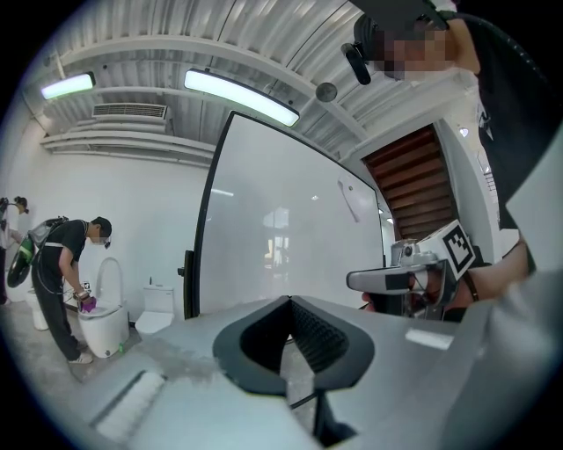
Range to point (178, 133)? Report lengths in inches. 55 in
Which of point (376, 172) and point (237, 215) is at the greater distance from the camera? Point (376, 172)
Who is nearer to the camera, point (306, 131) or point (251, 192)? Point (251, 192)
Point (290, 141) vs point (241, 179), which is nearer the lens? Point (241, 179)
I need the actual distance from point (290, 141) to point (237, 215), not the on-screen one. Report lengths in inches. 18 in
